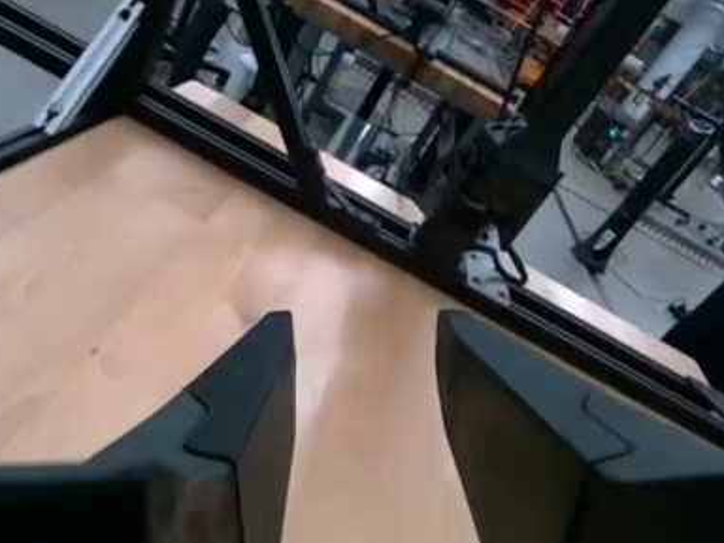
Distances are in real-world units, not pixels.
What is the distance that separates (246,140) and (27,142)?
0.228 m

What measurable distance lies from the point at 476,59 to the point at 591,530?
2.119 m

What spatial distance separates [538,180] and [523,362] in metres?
0.509

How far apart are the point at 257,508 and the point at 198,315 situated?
35.6 cm

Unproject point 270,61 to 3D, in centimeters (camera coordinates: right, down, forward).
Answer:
(-8.5, -19.5, 55.6)

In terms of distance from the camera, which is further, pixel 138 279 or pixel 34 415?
pixel 138 279

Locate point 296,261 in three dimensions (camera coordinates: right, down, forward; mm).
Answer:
(-58, -9, 536)

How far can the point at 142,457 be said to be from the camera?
60 mm

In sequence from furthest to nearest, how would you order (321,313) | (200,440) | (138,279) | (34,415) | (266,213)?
(266,213)
(321,313)
(138,279)
(34,415)
(200,440)

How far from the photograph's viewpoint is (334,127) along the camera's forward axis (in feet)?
10.437

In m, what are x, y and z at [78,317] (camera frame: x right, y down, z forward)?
(-0.172, 0.028, 0.357)

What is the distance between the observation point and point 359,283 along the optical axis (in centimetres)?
56.2

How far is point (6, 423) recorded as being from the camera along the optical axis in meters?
0.281

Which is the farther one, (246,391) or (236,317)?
(236,317)

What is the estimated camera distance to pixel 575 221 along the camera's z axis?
4.155 metres

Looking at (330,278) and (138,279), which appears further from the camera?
(330,278)

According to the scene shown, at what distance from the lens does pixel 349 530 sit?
1.121 ft

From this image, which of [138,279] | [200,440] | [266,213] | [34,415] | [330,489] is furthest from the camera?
[266,213]

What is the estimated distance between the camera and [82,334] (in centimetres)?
34.8

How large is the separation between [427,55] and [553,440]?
6.061 ft

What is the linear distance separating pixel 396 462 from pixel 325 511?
7.5 cm

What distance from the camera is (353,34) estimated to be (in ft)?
5.818

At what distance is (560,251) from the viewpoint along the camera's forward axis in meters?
3.663
